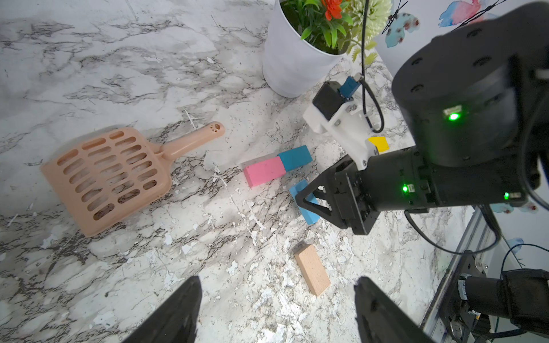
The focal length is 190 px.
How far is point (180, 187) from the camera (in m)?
0.251
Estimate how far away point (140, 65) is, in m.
0.275
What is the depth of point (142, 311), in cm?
20.1
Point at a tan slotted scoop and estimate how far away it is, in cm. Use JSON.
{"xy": [107, 174], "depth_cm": 20.4}
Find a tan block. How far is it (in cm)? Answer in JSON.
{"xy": [312, 269], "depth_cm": 27.4}
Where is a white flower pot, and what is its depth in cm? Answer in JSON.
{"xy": [292, 65], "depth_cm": 29.4}
